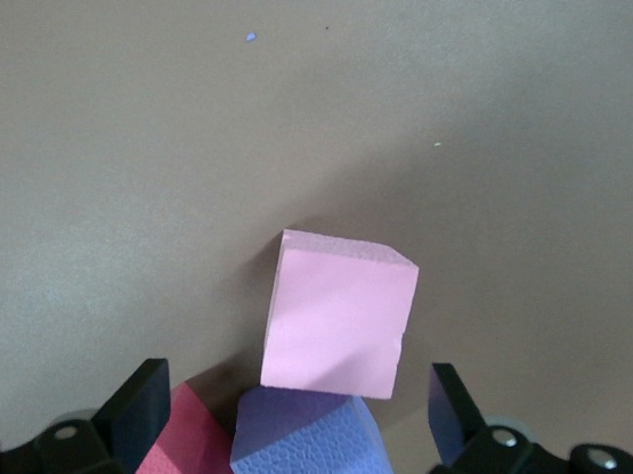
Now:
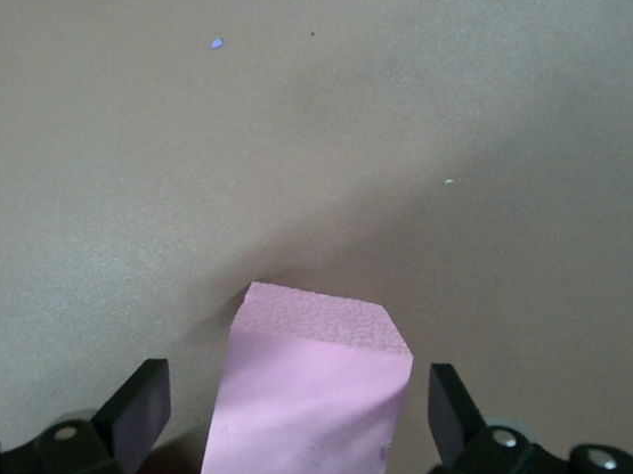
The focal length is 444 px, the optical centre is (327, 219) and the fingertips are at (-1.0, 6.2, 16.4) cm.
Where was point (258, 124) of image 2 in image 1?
[285, 102]
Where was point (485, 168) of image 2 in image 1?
[465, 133]
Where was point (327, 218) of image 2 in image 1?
[342, 175]
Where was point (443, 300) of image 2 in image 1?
[436, 239]
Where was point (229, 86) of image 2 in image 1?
[261, 71]
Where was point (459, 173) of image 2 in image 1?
[445, 138]
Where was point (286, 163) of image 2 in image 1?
[308, 132]
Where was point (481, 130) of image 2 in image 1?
[462, 103]
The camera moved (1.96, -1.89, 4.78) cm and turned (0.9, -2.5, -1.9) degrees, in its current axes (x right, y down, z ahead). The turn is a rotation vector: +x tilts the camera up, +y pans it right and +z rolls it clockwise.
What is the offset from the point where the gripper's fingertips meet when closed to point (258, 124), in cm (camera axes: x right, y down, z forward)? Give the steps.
Match in image 1: (285, 102)
Lens distortion: small
Without the rotation = (285, 102) rotated by (-0.9, 2.5, 1.9) degrees = (308, 109)
Parallax in x = 308 − 258 = 50 px
Pixels from centre = 308 − 327 = -19 px
Depth = (focal length × move right − pixels from centre × move ahead) ÷ parallax = (444 × 1.96 − (-19) × 4.78) ÷ 50 = (870.24 − (-90.82)) ÷ 50 = 961.06 ÷ 50 = 19.2 cm
Right of the camera = (x − centre x) × depth ÷ focal length = (258 − 327) × 19.2 ÷ 444 = -3.0 cm
Down from the camera = (y − centre y) × depth ÷ focal length = (124 − 219) × 19.2 ÷ 444 = -4.1 cm
Offset = (right, down, depth) − fingertips = (-3.0, -4.1, 19.2) − (-1.0, 6.2, 16.4) = (-2.0, -10.3, 2.8) cm
Would the fingertips close on that exact spot? no
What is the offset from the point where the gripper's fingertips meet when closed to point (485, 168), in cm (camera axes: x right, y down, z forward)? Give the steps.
Match in image 1: (465, 133)
Lens distortion: small
Without the rotation = (465, 133) rotated by (-0.9, 2.5, 1.9) degrees = (489, 144)
Parallax in y = 144 − 168 = -24 px
Pixels from centre = 144 − 219 = -75 px
Depth = (focal length × move down − pixels from centre × move ahead) ÷ parallax = (444 × (-1.89) − (-75) × 4.78) ÷ (-24) = (-839.16 − (-358.5)) ÷ (-24) = -480.66 ÷ (-24) = 20.0 cm
Right of the camera = (x − centre x) × depth ÷ focal length = (485 − 327) × 20.0 ÷ 444 = 7.1 cm
Down from the camera = (y − centre y) × depth ÷ focal length = (168 − 219) × 20.0 ÷ 444 = -2.3 cm
Offset = (right, down, depth) − fingertips = (7.1, -2.3, 20.0) − (-1.0, 6.2, 16.4) = (8.1, -8.5, 3.6) cm
Would the fingertips close on that exact spot? no
